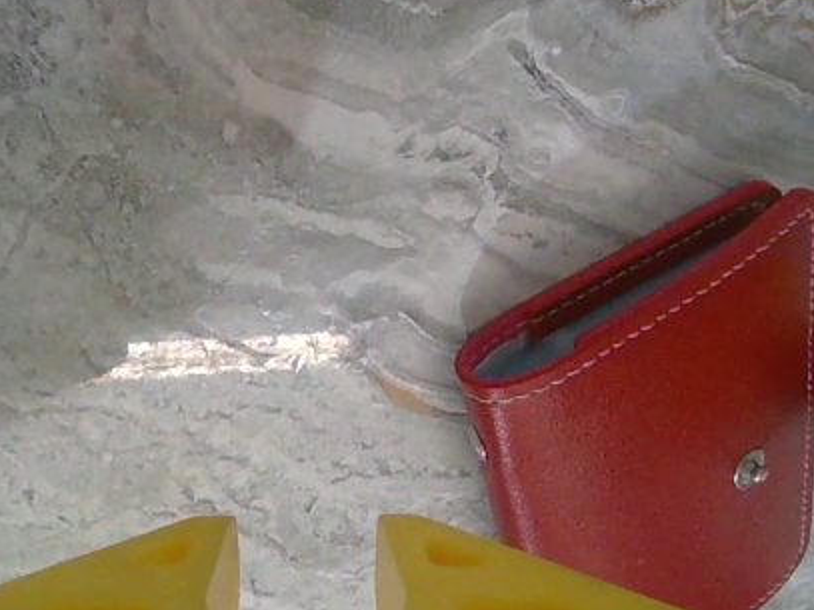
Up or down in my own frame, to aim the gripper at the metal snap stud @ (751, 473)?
down
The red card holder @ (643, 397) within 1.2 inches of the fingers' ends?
no
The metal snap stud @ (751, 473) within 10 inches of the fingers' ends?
yes
